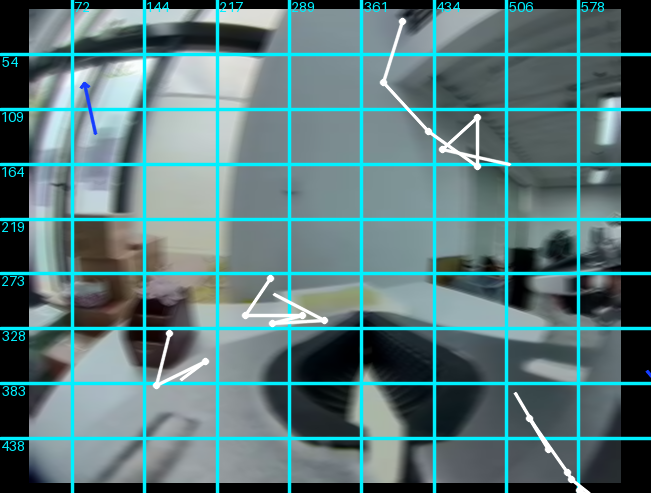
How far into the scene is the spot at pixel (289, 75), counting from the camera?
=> roughly 95.5 cm
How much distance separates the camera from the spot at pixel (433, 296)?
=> roughly 64.3 cm
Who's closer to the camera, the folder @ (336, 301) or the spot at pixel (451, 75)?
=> the folder @ (336, 301)
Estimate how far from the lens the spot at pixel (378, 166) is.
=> roughly 125.1 cm
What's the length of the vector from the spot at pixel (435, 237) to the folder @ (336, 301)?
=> roughly 141.9 cm
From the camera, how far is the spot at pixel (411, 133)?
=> roughly 130.4 cm
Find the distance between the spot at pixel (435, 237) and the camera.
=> roughly 153.8 cm
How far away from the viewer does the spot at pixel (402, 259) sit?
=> roughly 143.4 cm
